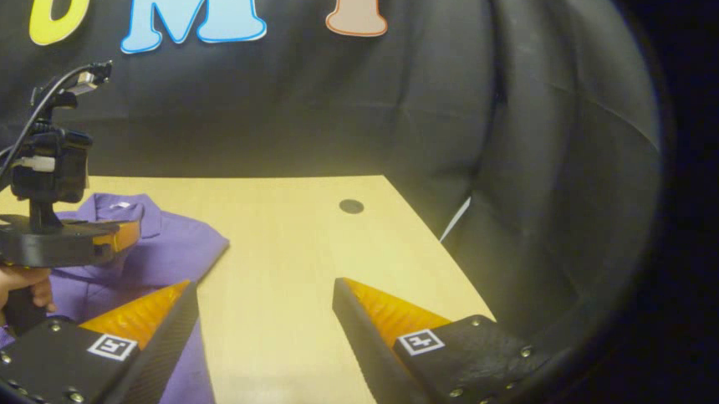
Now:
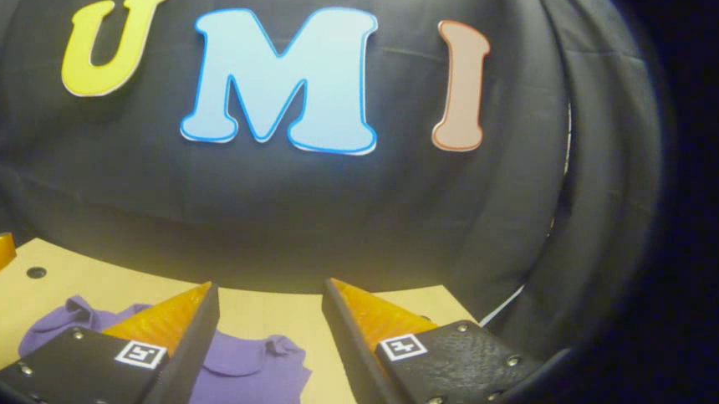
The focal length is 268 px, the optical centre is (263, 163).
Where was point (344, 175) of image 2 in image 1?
[247, 61]
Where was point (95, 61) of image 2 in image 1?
[54, 17]
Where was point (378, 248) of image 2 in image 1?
[292, 124]
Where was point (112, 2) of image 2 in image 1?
out of view
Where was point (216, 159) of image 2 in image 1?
[149, 62]
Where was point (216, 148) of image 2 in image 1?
[148, 55]
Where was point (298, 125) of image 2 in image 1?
[204, 26]
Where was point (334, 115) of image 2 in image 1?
[231, 15]
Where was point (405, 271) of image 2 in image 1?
[327, 148]
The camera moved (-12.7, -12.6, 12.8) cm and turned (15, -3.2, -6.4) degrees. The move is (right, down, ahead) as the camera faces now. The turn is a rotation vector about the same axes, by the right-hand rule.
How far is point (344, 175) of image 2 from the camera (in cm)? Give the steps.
In image 1: (247, 61)
Lens distortion: too large to triangulate
Depth by eye ≈ 46.1 cm
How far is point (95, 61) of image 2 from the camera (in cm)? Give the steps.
In image 1: (54, 17)
Lens distortion: too large to triangulate
Depth by eye ≈ 50.6 cm
